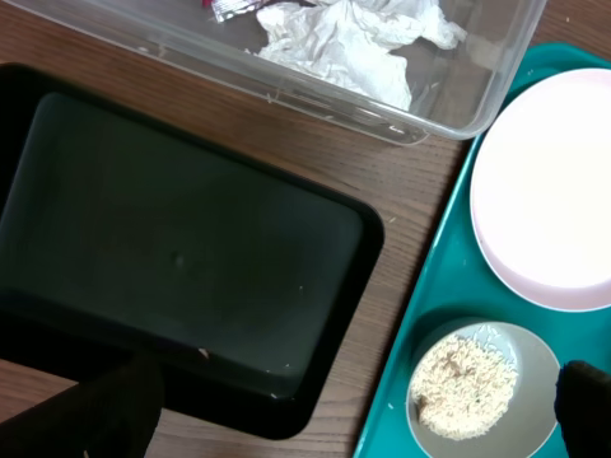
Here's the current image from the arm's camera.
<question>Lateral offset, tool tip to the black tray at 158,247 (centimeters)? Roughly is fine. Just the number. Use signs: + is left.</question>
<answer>+15</answer>
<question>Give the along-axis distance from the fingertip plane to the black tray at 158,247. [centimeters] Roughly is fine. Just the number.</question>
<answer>20</answer>
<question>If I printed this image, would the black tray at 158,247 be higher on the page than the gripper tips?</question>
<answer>yes</answer>
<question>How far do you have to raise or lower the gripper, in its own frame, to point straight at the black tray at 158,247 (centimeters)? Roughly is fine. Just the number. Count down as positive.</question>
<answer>+8</answer>
